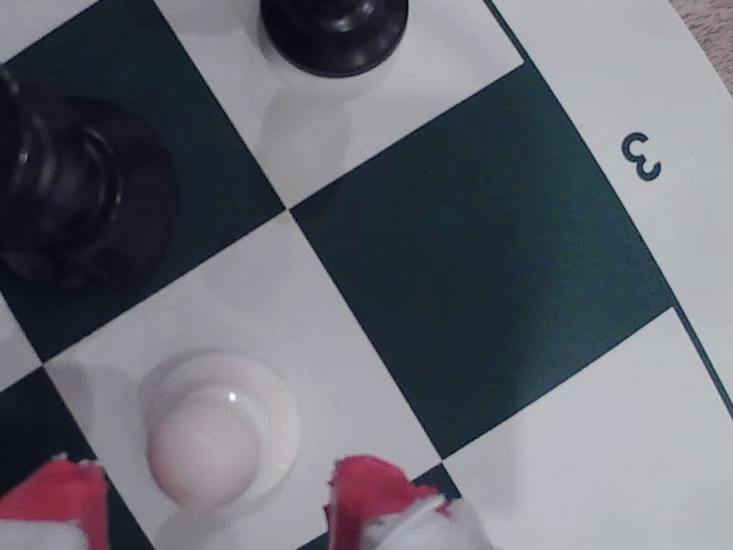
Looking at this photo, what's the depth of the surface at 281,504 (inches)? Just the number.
5.3
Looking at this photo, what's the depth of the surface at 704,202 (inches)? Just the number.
5.4
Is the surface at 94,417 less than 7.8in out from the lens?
Yep.
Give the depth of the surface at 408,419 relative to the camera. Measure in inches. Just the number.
5.4
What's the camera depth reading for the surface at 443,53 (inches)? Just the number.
5.4
